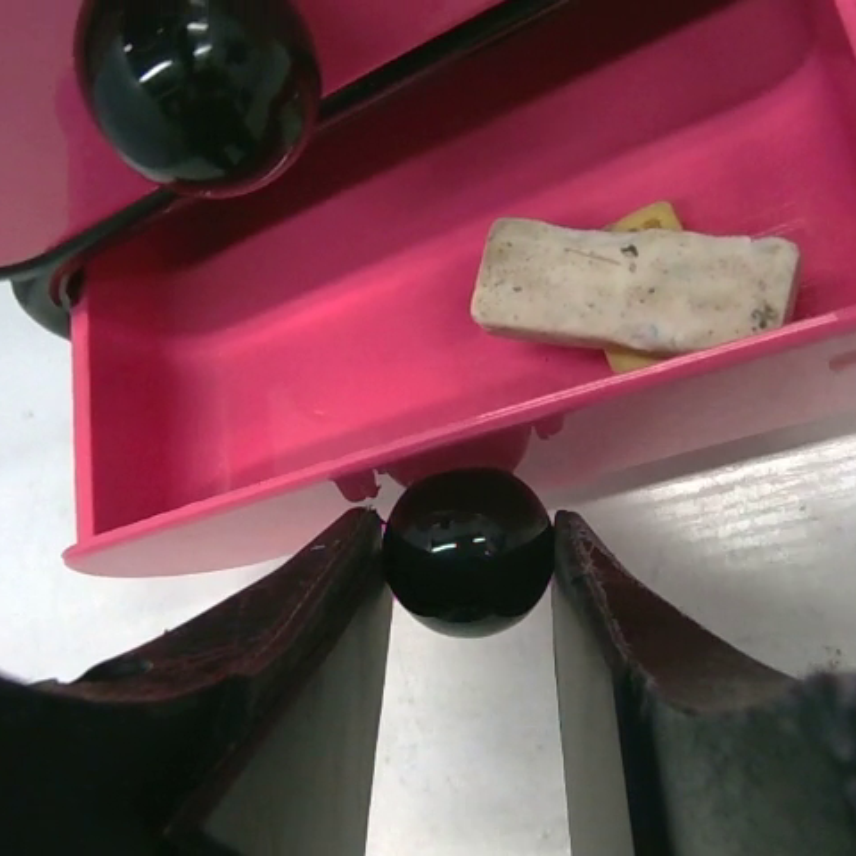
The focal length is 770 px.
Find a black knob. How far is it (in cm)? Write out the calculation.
Pixel: (195, 66)
Edge pixels: (86, 98), (318, 98)
Apparent size = 318 - 86 = 232 px
Actual size ≈ 3.2 cm
Depth = focal length × actual size / apparent size = 770 × 3.2 / 232 = 10.6 cm
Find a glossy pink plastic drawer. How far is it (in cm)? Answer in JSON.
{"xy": [289, 364], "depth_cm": 19.8}
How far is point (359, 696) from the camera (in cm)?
11.5
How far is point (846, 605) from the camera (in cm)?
15.7
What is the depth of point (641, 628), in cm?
8.8
